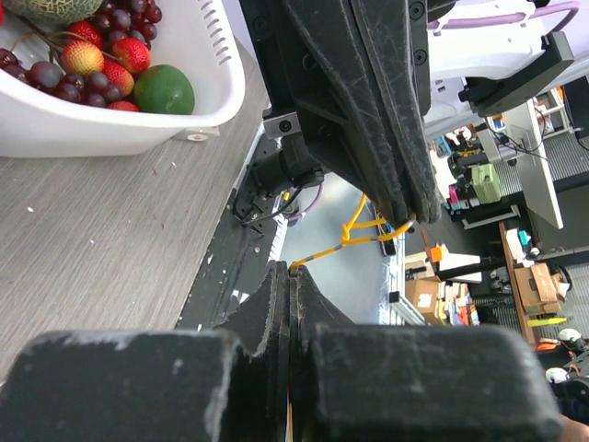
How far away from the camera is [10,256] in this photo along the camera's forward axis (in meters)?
0.316

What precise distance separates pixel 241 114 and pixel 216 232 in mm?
242

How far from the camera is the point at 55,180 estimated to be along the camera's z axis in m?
0.364

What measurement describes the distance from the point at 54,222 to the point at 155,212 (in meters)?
0.113

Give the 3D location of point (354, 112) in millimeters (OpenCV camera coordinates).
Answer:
(19, -35, 114)

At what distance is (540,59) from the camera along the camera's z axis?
34.2 cm

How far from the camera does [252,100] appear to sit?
67.9 cm

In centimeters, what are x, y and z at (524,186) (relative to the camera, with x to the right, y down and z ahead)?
(65.6, -10.5, 102.7)

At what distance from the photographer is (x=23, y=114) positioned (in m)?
0.250

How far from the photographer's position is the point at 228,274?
507mm

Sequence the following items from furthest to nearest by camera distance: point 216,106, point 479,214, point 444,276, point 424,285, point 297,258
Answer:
point 479,214
point 444,276
point 424,285
point 297,258
point 216,106

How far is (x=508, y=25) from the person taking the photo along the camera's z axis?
32.4cm

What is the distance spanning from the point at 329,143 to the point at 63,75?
0.935ft

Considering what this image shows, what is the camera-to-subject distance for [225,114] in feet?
1.222

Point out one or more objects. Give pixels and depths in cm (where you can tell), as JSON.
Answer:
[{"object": "orange-tan wire", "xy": [363, 238]}, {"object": "green lime", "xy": [163, 89], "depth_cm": 38.7}]

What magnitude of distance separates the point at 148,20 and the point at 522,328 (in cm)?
276.2

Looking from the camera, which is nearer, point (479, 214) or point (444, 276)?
point (444, 276)
